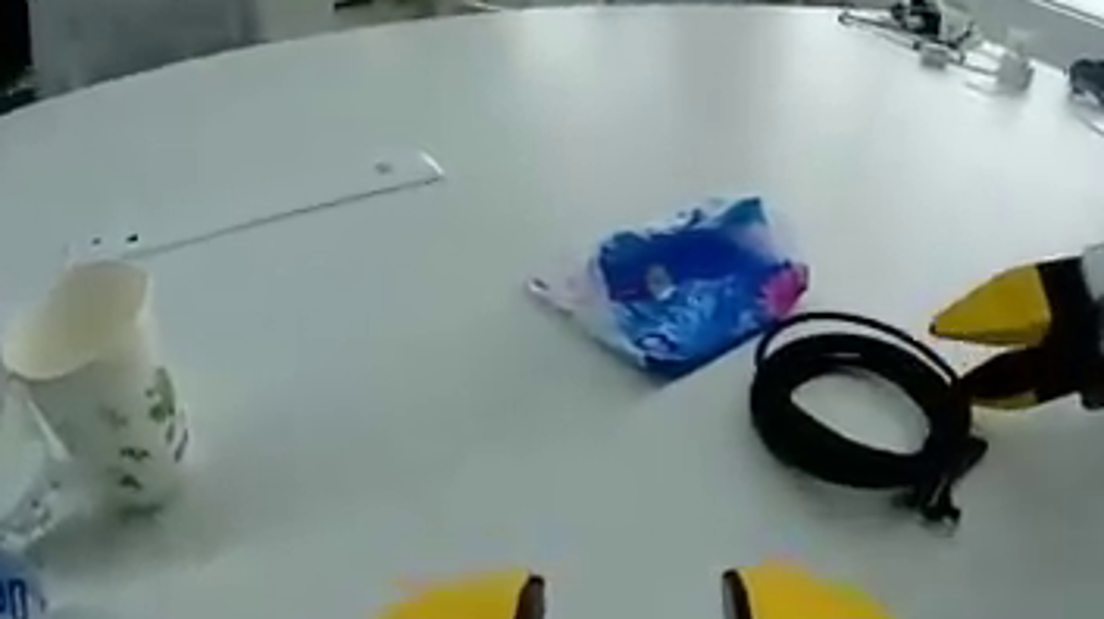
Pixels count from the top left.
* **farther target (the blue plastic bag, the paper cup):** The blue plastic bag
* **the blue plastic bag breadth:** 7.6 centimeters
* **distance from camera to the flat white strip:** 39.8 centimeters
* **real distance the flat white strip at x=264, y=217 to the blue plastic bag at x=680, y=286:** 28.4 centimeters
